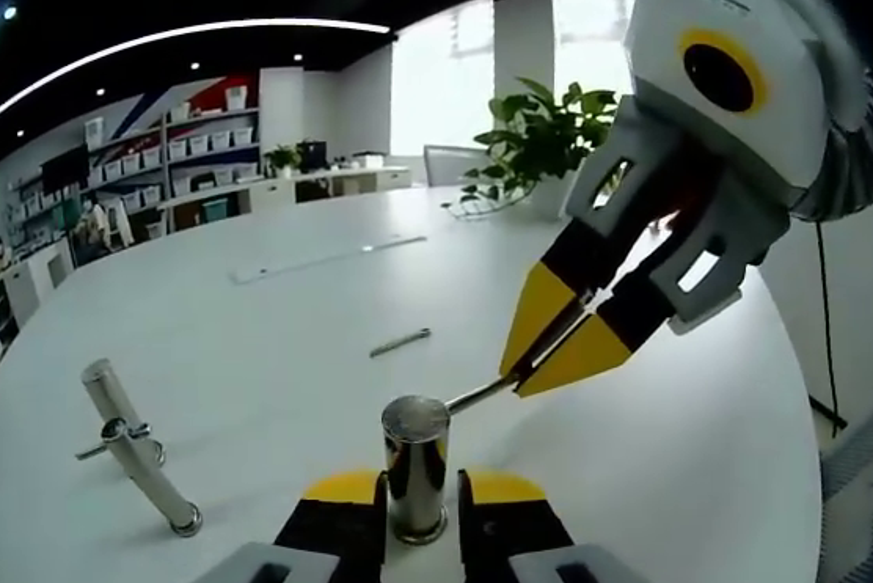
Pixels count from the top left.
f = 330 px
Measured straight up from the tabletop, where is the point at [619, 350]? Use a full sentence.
Measured up from the tabletop, the point at [619, 350] is at 0.078 m.
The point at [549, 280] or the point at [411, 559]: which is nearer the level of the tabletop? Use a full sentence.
The one that's lower is the point at [411, 559].
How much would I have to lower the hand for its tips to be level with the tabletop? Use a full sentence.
To bring its tips level with the tabletop, the hand must descend 0.026 m.
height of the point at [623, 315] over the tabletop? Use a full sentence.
The point at [623, 315] is 0.088 m above the tabletop.
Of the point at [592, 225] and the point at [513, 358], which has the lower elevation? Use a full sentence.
Of the point at [592, 225] and the point at [513, 358], the point at [513, 358] is lower.
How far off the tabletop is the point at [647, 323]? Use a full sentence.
Measured up from the tabletop, the point at [647, 323] is at 0.088 m.
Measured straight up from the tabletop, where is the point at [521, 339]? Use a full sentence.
Relative to the tabletop, the height of the point at [521, 339] is 0.068 m.
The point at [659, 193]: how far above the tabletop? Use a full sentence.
Relative to the tabletop, the height of the point at [659, 193] is 0.131 m.
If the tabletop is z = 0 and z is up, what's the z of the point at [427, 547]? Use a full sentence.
Relative to the tabletop, the height of the point at [427, 547] is 0.000 m.
